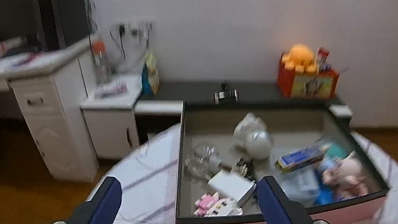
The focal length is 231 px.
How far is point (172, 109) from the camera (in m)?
1.126
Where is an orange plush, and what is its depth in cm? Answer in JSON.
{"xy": [301, 57], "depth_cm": 108.5}
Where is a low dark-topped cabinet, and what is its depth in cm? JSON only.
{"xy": [249, 91], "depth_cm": 126.4}
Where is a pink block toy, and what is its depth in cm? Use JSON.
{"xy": [205, 203], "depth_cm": 26.3}
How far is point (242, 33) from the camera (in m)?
1.242
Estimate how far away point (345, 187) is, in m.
0.250
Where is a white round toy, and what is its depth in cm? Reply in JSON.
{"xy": [255, 142], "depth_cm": 33.3}
